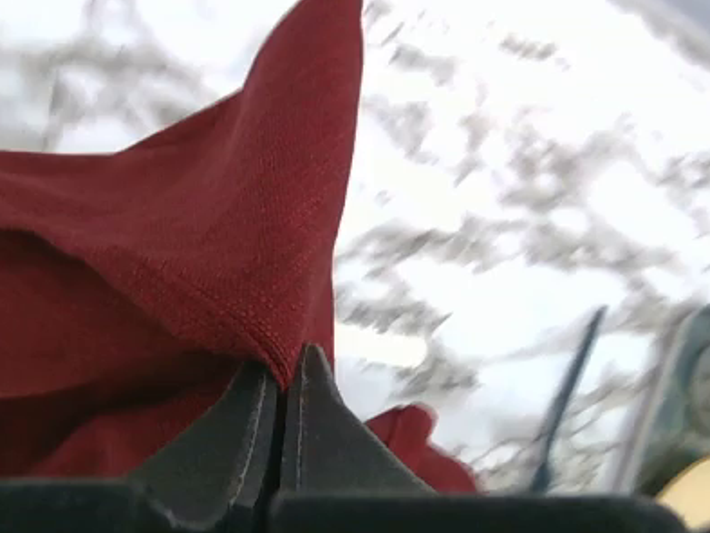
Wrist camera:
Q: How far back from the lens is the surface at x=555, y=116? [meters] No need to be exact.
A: 0.54 m.
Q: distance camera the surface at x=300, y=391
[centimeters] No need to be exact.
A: 11 cm.
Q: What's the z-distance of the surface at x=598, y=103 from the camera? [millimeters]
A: 567 mm.
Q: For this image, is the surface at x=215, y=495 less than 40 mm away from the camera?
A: No.
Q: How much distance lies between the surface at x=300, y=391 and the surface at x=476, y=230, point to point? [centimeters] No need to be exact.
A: 40 cm.
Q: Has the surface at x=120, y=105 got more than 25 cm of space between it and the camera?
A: Yes.
